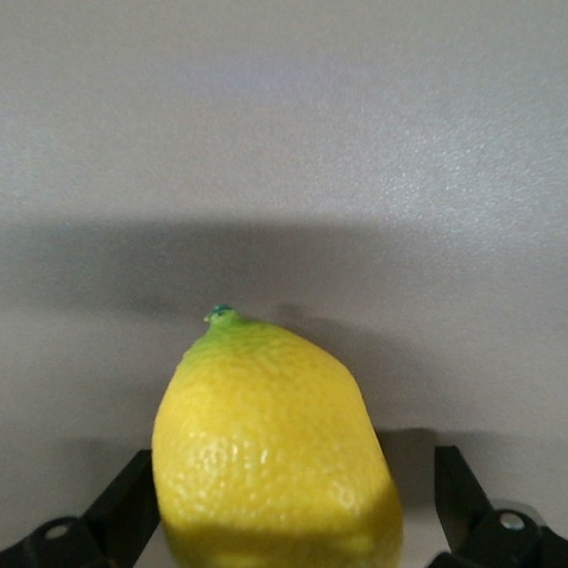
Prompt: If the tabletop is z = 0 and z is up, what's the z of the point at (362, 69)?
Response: approx. 0.0 centimeters

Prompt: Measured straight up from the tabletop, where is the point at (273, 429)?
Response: approx. 4.8 centimeters

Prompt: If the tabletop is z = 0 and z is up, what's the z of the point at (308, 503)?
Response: approx. 5.5 centimeters

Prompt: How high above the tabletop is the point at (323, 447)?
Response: approx. 4.7 centimeters

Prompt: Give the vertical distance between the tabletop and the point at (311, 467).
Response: approx. 5.1 centimeters

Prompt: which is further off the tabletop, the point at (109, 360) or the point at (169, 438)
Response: the point at (169, 438)

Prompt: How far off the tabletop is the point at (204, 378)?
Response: approx. 3.7 centimeters

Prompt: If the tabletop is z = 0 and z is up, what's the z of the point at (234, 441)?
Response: approx. 4.9 centimeters

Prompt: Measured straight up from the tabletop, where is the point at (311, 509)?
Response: approx. 5.5 centimeters

